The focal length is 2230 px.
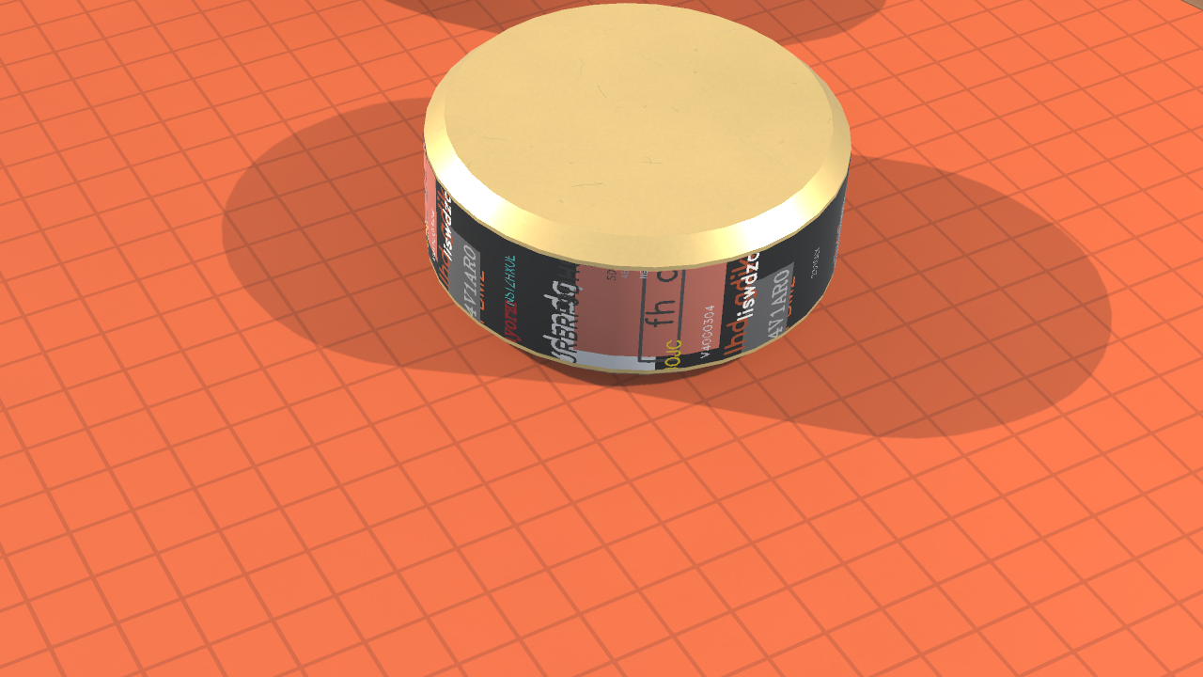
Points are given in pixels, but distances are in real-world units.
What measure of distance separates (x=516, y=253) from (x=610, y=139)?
0.107 feet

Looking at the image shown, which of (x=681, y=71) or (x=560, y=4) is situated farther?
(x=560, y=4)

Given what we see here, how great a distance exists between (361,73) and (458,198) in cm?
9.3

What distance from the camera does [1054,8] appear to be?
536mm

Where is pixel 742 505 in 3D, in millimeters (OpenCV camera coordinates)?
(26, 31, 411)

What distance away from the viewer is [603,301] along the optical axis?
41.9 centimetres

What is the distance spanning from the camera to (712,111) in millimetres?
442

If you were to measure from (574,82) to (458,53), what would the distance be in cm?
7.4

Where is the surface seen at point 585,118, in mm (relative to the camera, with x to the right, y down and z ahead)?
(-3, -43, 439)

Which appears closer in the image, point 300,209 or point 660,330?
point 660,330

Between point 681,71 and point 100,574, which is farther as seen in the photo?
point 681,71

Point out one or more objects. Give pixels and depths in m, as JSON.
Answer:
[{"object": "can", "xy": [634, 187], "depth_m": 0.423}]

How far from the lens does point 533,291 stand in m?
0.423

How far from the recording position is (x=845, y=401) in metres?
0.433

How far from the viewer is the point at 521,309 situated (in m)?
0.428

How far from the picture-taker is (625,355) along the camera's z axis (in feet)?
1.402

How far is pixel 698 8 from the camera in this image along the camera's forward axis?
531 millimetres

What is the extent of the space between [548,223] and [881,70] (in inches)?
5.15
